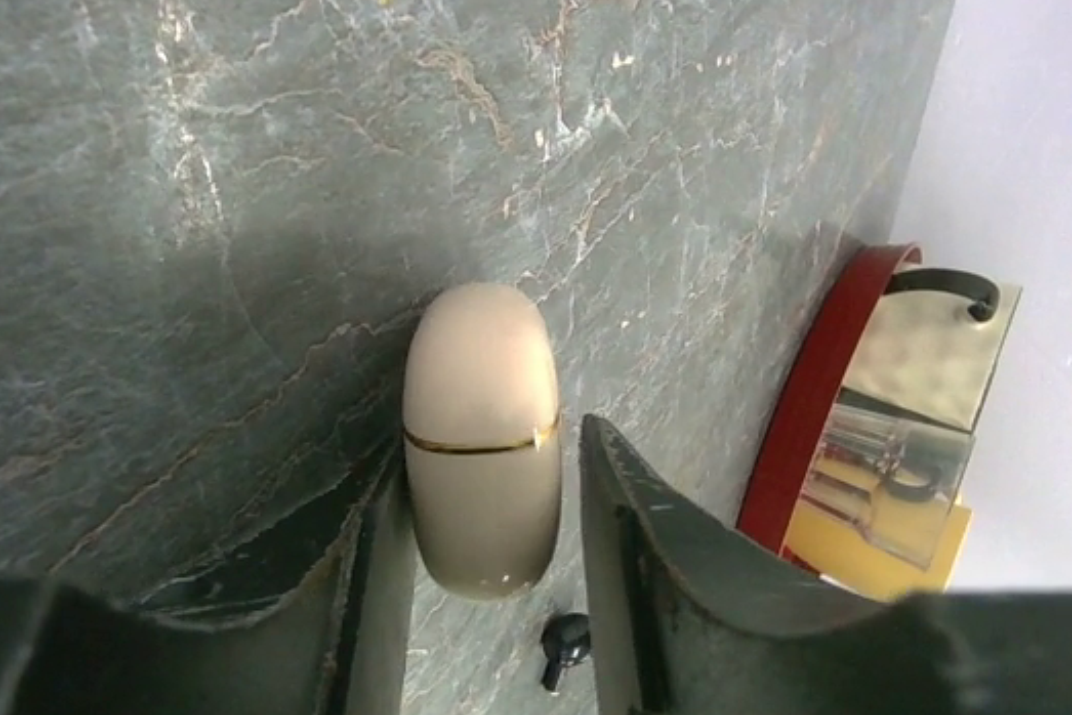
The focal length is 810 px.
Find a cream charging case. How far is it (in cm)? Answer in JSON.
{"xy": [480, 371], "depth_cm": 11.5}
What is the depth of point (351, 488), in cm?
10.8
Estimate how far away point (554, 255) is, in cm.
17.9
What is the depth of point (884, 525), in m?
0.482
